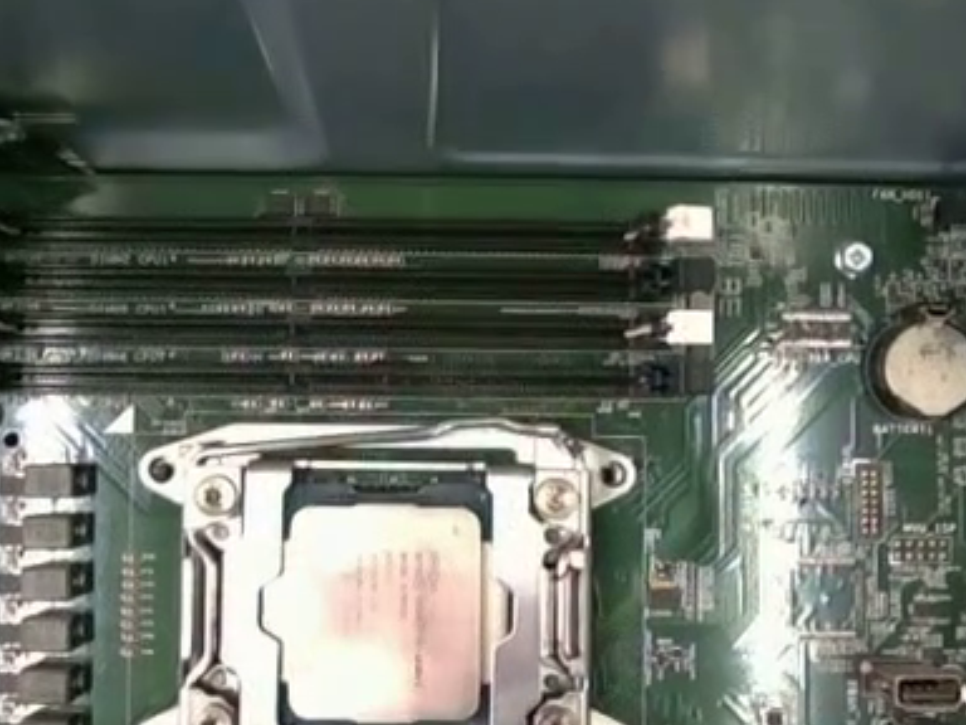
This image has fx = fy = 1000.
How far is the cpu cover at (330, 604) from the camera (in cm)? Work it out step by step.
Real size ≈ 8.3 cm
Opposite edges: (183, 606), (590, 601)
Size in pixels = √((590 - 183)² + (606 - 601)²) = 407 px
Distance = focal length · real size / size in pixels = 1000 · 8.3 / 407 = 20.4 cm
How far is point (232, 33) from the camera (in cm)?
15.0
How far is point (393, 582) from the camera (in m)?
0.199
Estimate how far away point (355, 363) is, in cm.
20.8
